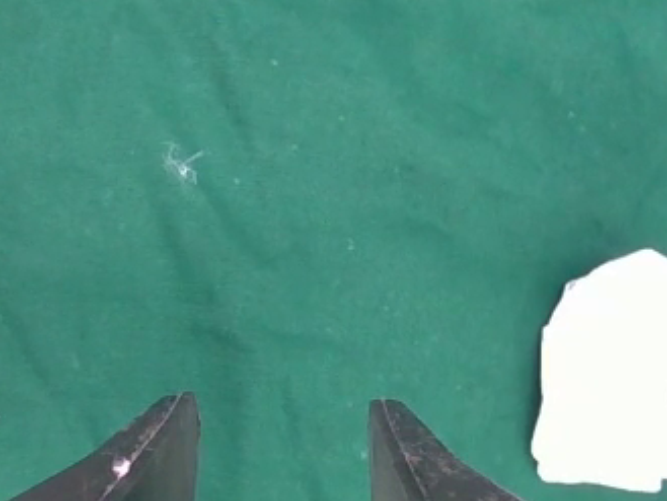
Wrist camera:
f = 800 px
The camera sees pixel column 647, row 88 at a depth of 32.5 centimeters.
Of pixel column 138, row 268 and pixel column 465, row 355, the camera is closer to pixel column 138, row 268.
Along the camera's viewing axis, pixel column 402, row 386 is 29.8 centimeters out.
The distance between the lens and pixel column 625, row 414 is 30.8 centimeters.
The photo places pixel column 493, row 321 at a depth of 30.9 centimeters.
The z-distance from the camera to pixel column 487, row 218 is 30.4 centimeters.
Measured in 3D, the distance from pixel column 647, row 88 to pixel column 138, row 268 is 21.2 centimeters.
